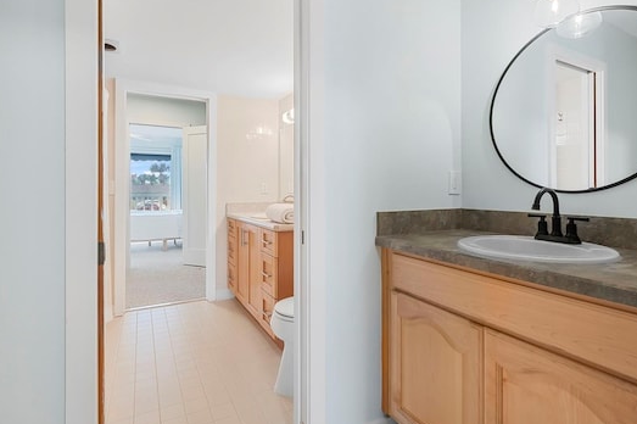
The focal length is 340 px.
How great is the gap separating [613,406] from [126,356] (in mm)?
2605

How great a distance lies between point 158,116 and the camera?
14.6 feet

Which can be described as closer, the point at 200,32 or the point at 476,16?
the point at 476,16

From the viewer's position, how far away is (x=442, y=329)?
1254mm

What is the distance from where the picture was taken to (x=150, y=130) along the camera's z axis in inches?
256

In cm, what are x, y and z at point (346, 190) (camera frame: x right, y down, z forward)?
(12, -10, 147)

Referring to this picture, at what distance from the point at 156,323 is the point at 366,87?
2643 mm

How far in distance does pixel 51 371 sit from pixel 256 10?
1981 mm

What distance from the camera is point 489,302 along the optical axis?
1.09 m

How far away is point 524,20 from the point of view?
1522 mm

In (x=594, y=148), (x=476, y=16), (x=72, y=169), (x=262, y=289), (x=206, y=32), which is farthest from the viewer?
(x=262, y=289)

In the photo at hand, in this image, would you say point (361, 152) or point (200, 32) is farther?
point (200, 32)

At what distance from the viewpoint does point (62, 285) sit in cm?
98

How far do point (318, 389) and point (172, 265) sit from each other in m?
4.43

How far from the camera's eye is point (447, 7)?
1.73 m

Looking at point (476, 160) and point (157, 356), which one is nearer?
point (476, 160)

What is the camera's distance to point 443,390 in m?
1.27

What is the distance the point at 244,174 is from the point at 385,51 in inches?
101

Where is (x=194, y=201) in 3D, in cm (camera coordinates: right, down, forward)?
(-179, -16, 499)

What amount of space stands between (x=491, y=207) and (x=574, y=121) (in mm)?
513

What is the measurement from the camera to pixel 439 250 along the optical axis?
1235mm

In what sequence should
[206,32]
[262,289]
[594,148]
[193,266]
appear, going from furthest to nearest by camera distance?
[193,266], [262,289], [206,32], [594,148]

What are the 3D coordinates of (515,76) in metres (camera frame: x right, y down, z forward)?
(0.94, -0.65, 1.57)
